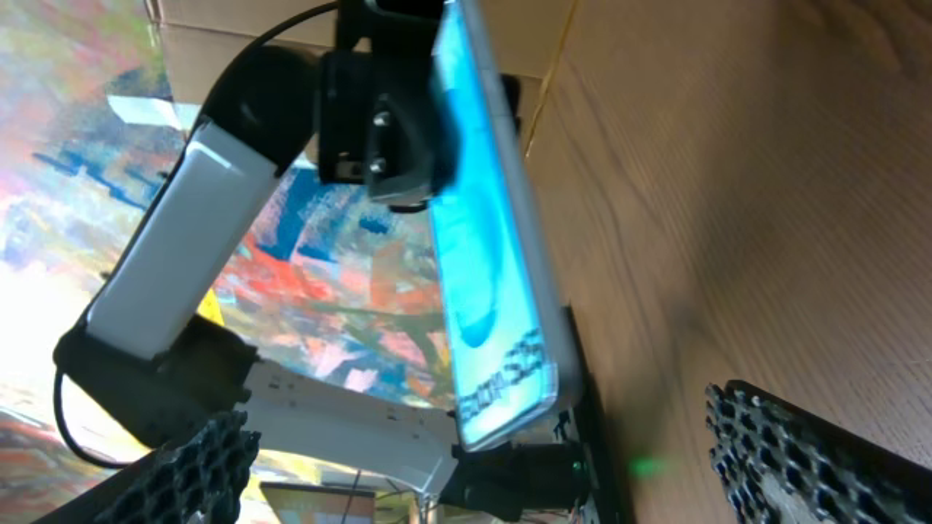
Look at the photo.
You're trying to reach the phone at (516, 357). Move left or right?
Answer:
right
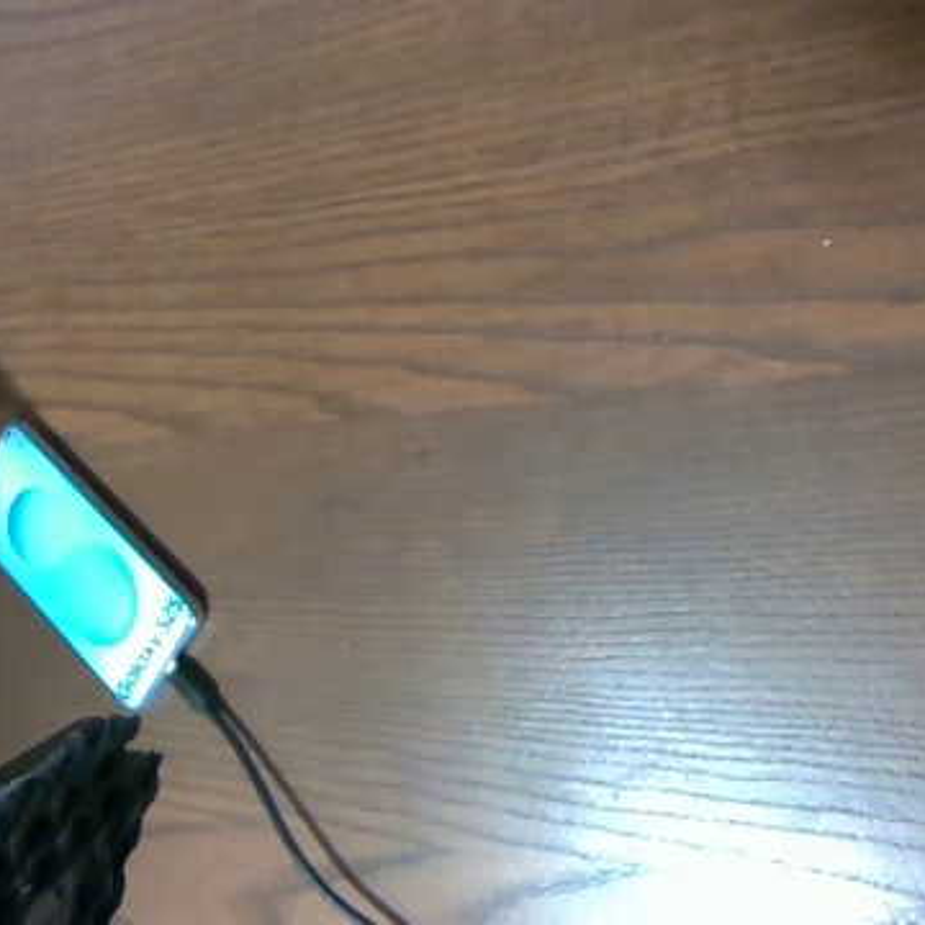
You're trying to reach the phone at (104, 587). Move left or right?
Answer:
left
